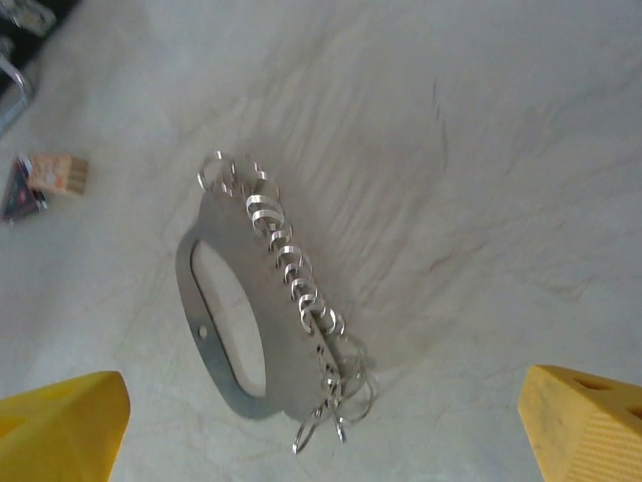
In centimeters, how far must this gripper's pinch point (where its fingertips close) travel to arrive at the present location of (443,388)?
10.2

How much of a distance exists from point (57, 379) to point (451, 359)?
0.303m

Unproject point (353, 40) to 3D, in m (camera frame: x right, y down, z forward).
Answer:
(0.020, -0.110, 0.213)

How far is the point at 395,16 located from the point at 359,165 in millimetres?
79

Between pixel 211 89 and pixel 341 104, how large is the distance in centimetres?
10.0

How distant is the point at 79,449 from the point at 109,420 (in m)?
0.010

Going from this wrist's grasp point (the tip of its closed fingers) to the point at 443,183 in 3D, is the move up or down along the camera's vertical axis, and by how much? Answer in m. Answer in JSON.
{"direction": "up", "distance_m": 0.063}

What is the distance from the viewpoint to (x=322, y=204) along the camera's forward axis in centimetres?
21.2

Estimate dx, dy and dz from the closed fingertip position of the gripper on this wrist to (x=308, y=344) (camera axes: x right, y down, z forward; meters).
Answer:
(-0.006, 0.019, 0.115)

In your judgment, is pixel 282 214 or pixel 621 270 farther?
pixel 282 214

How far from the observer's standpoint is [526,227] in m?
0.165

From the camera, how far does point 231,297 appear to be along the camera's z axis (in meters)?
0.235

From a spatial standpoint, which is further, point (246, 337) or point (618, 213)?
point (246, 337)

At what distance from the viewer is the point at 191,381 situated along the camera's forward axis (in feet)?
0.800

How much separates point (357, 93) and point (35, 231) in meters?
0.312

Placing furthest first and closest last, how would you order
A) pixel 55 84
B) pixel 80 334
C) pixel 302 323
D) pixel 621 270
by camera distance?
pixel 55 84 → pixel 80 334 → pixel 302 323 → pixel 621 270

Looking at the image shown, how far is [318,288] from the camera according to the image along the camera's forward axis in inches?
8.20

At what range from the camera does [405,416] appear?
180 mm

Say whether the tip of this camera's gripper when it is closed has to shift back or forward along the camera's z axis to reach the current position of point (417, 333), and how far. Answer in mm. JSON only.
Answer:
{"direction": "forward", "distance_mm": 89}

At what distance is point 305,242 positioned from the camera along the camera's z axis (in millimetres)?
215

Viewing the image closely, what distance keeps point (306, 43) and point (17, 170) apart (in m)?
0.299

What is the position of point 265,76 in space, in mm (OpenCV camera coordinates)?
(-31, -101, 240)

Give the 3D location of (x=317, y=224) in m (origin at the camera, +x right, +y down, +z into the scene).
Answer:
(0.001, -0.010, 0.213)

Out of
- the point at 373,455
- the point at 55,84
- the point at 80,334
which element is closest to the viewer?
the point at 373,455

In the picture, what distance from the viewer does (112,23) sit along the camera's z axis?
12.71 inches

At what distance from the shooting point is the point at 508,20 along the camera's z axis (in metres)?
0.176

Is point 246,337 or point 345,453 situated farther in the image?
point 246,337
